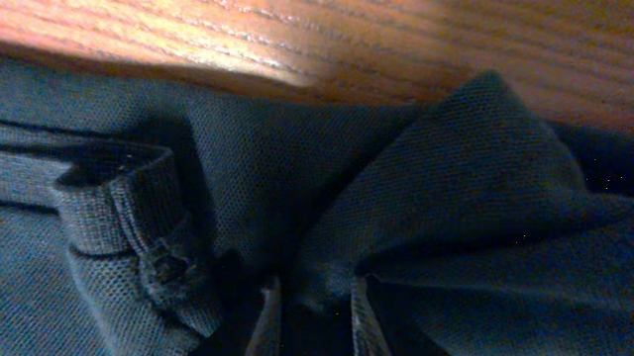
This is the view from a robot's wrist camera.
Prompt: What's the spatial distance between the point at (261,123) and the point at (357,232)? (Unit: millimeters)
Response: ~36 mm.

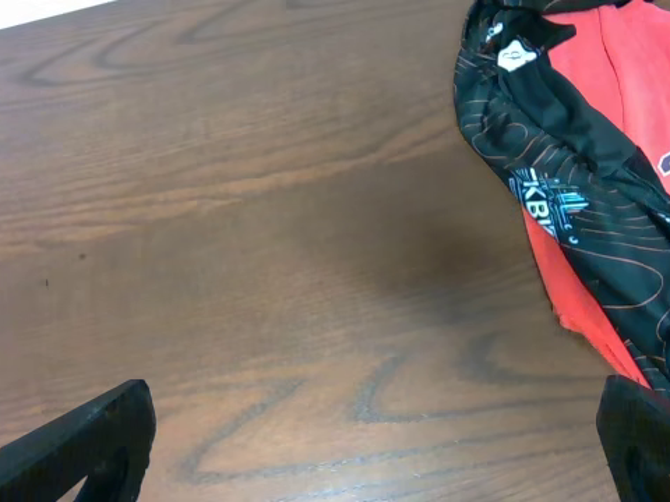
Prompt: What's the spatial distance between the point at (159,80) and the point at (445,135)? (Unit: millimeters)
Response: ~328 mm.

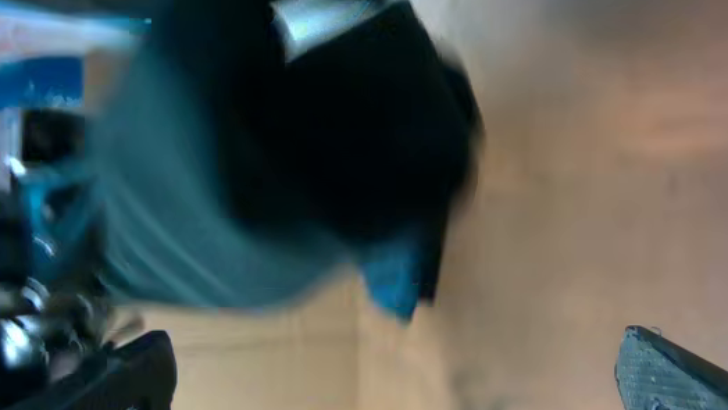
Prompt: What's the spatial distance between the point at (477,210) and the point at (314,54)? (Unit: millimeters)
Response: ~378 mm.

